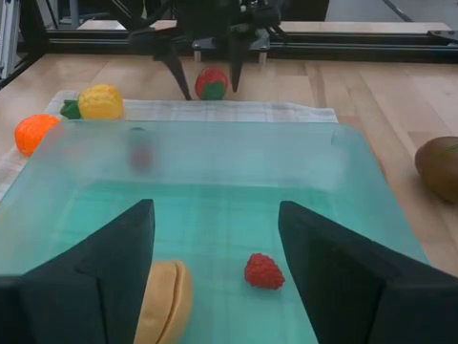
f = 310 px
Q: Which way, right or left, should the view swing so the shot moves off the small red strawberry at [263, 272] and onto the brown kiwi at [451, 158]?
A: Right
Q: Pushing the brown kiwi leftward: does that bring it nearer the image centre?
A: Yes
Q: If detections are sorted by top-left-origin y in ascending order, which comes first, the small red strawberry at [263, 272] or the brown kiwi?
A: The brown kiwi
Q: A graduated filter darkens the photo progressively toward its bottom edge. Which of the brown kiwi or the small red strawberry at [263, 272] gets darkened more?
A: The small red strawberry
